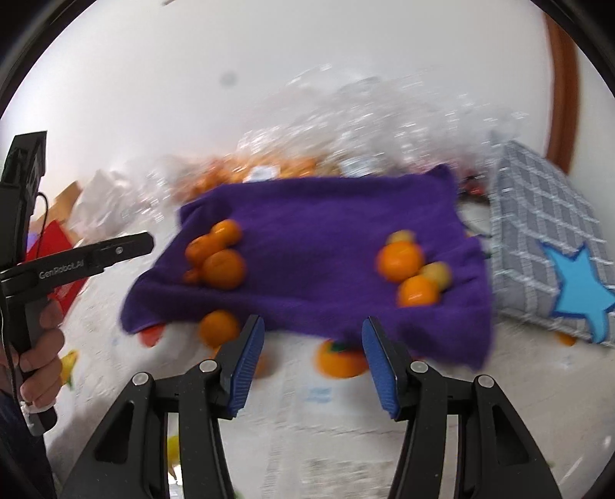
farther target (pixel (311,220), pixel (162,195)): pixel (162,195)
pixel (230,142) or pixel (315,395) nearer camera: pixel (315,395)
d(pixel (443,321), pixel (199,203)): 0.327m
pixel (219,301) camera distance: 0.187m
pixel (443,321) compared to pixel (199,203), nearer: pixel (443,321)
